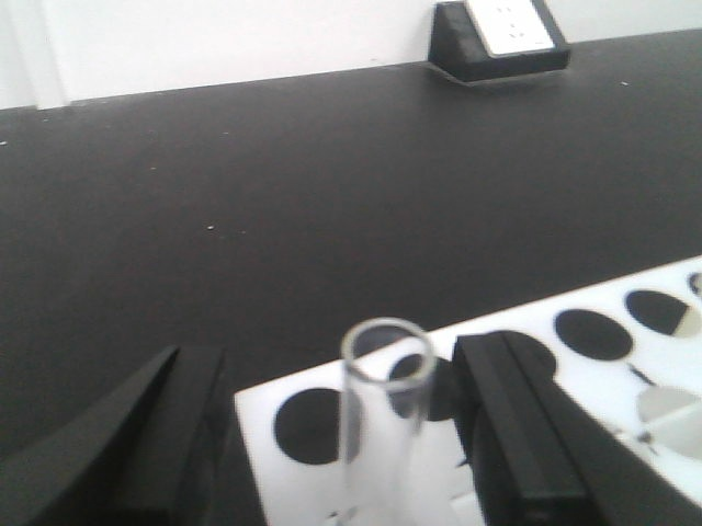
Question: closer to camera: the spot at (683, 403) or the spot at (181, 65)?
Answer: the spot at (683, 403)

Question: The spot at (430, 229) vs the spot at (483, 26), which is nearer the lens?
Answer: the spot at (430, 229)

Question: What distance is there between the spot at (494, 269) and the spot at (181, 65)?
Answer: 41.5 centimetres

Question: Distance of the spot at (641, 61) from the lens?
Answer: 69.1 centimetres

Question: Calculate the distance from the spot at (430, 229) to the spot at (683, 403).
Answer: 23.9 centimetres

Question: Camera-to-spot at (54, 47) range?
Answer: 52.8 centimetres

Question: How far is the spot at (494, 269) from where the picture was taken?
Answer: 34.4 centimetres

